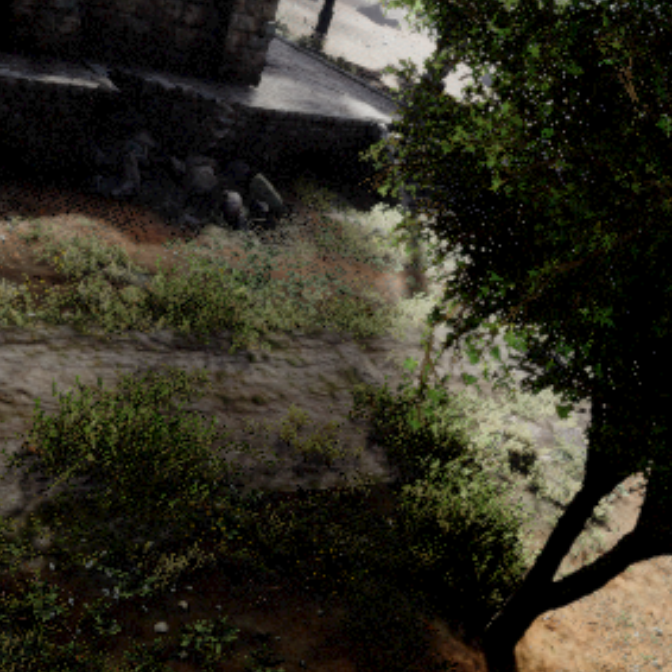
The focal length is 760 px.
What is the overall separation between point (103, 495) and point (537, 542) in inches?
209

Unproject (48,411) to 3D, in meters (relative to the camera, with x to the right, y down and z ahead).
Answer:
(-3.01, 0.88, 8.25)

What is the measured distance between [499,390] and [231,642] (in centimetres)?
761

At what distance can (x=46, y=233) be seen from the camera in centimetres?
1197

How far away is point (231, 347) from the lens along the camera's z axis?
1070cm

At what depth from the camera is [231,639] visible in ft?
20.6

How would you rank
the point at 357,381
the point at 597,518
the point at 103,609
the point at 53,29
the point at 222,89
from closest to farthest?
1. the point at 103,609
2. the point at 597,518
3. the point at 357,381
4. the point at 53,29
5. the point at 222,89

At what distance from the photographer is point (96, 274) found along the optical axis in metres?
11.6

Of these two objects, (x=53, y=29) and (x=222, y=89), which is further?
(x=222, y=89)

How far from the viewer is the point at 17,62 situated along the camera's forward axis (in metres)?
13.8

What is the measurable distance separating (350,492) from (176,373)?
2724 millimetres

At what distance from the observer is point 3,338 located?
9150mm

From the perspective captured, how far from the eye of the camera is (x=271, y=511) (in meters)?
8.05

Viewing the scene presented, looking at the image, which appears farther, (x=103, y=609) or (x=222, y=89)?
(x=222, y=89)

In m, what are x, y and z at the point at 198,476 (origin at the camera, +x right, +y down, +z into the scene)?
(-1.42, 1.51, 7.92)

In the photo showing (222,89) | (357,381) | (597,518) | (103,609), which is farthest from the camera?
(222,89)

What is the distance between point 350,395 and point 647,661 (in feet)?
17.1

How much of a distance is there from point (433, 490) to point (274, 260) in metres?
6.84

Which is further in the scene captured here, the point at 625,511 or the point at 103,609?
the point at 625,511

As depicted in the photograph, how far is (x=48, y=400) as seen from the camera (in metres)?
8.44

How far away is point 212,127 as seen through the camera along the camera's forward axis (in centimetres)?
1634

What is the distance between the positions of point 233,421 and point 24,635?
395 centimetres

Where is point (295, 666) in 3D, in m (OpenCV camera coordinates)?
(-0.35, 2.91, 6.33)
